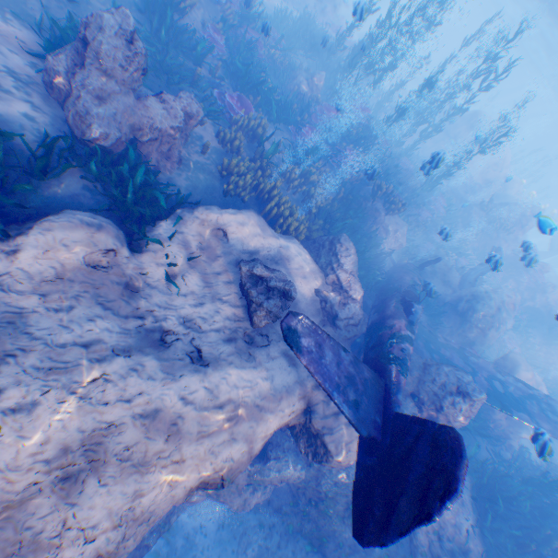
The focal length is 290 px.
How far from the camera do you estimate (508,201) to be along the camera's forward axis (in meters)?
26.2

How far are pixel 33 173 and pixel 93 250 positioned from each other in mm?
1860

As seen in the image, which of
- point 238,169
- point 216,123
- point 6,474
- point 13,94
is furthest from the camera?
point 216,123

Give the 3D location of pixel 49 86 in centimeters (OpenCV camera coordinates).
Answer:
(-484, -407, 611)

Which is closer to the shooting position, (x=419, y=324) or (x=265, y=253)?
(x=265, y=253)

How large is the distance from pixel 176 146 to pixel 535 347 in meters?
23.1

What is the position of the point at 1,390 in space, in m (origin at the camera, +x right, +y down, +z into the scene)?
(-3.23, 1.30, 3.42)

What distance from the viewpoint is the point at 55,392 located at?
147 inches

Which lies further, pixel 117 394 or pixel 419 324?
pixel 419 324

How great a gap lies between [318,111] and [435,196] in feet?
33.3

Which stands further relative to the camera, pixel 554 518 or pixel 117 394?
pixel 554 518

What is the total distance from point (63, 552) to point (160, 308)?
3380mm

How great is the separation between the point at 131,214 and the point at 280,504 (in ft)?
34.2

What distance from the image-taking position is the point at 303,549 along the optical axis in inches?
427

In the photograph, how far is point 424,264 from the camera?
1279 centimetres

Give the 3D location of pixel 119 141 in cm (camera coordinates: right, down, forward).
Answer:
(-346, -298, 630)

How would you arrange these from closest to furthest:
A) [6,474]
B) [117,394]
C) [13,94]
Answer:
1. [6,474]
2. [117,394]
3. [13,94]

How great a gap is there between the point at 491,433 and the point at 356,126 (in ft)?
48.5

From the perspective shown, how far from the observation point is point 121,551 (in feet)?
13.0

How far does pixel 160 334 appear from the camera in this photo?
5214 millimetres

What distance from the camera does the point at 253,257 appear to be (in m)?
6.94

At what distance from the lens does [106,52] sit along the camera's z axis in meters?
5.67

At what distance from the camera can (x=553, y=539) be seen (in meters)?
9.11
